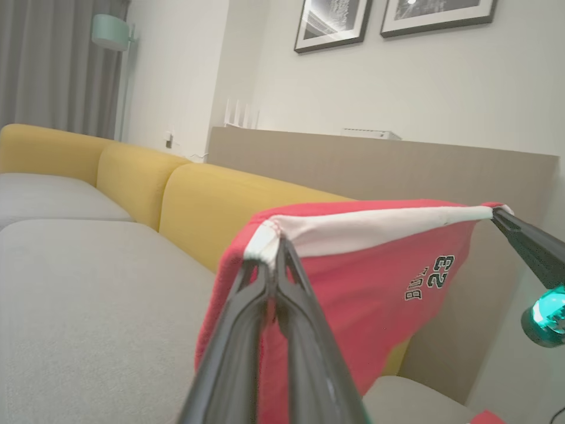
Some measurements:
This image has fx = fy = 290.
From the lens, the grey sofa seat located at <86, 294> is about 608 millimeters away.
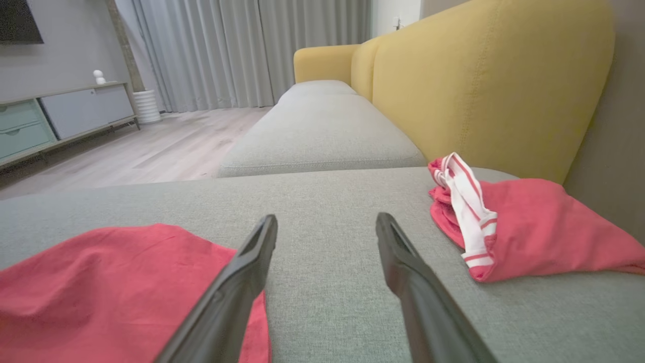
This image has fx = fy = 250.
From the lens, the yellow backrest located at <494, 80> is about 488 millimeters away.
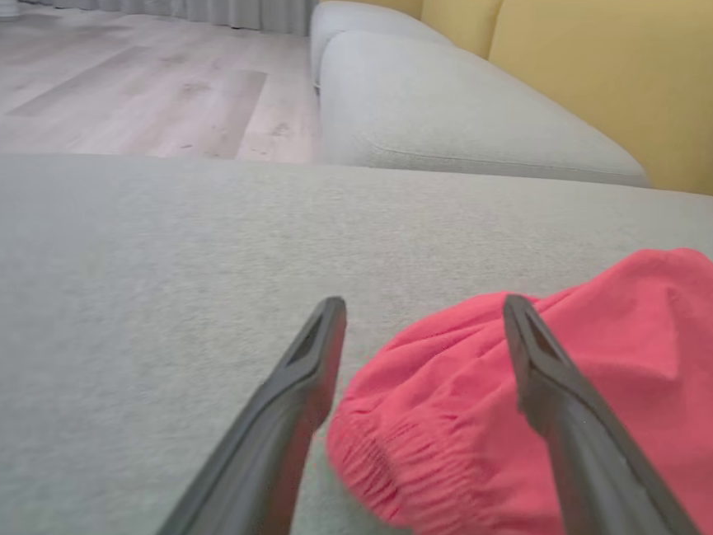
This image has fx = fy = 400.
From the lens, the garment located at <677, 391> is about 169 millimeters away.
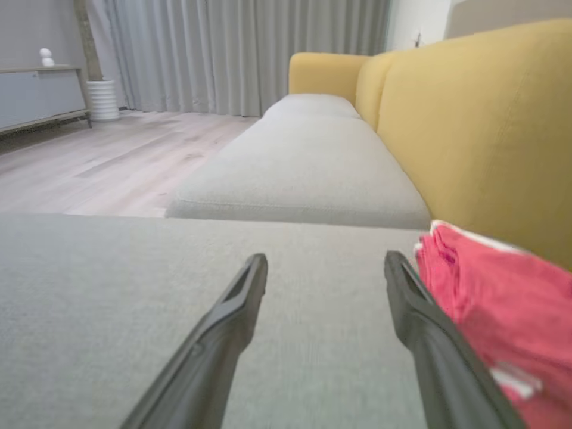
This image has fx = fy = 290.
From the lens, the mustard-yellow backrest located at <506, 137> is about 451 millimeters away.
